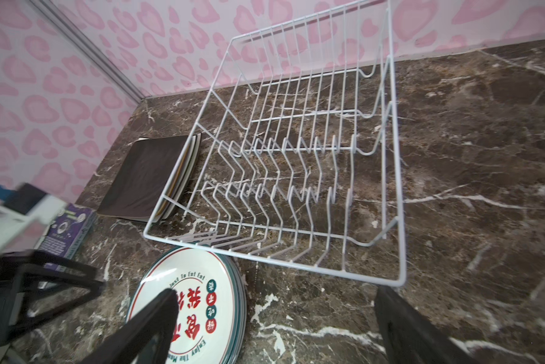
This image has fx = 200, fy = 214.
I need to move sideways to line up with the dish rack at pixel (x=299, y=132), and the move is 5.8 cm right.
